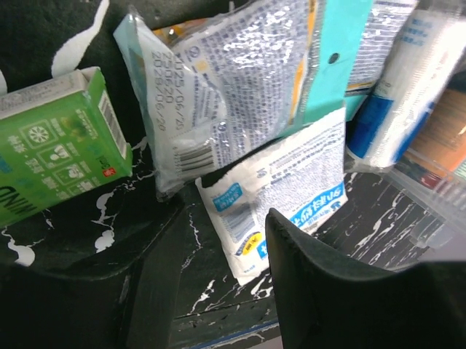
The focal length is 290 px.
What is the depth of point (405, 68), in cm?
13.9
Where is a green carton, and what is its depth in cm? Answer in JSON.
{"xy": [50, 156], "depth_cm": 7.8}
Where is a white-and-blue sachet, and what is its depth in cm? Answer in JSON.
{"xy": [291, 188], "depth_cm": 16.2}
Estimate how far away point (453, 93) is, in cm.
17.8
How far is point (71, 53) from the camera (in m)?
0.09
